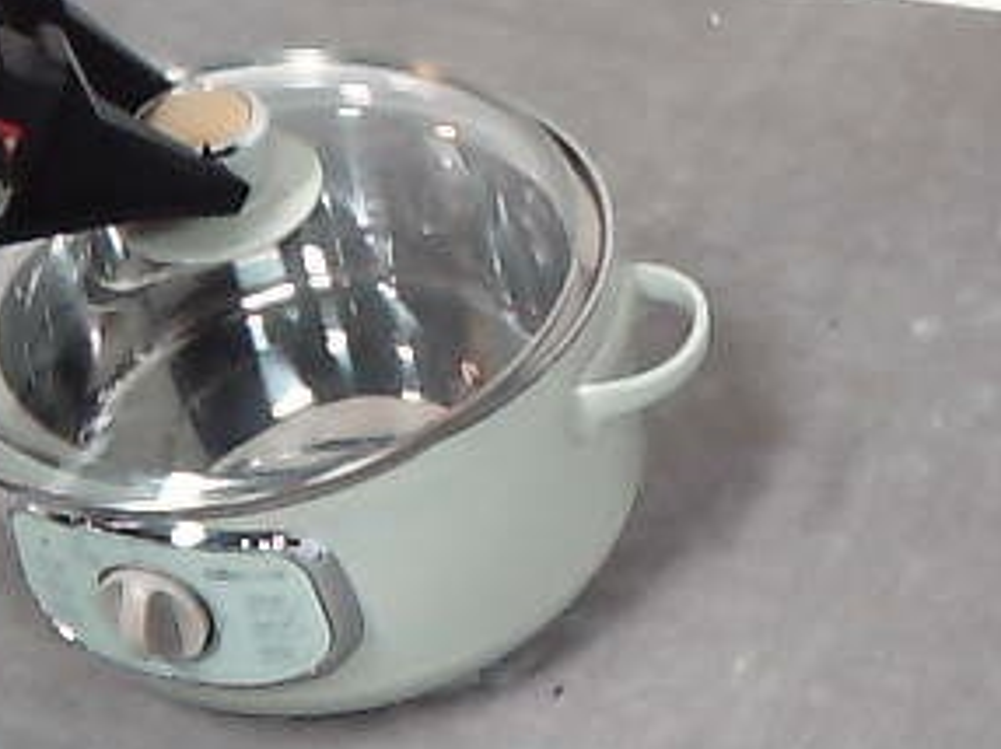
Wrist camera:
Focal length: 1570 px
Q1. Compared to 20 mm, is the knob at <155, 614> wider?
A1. yes

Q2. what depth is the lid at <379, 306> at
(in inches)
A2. 25.0 in

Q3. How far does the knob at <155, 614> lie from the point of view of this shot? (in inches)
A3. 19.8 in

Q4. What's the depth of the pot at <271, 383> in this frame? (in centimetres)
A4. 64.4 cm

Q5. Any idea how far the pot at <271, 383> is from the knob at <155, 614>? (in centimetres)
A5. 17.0 cm

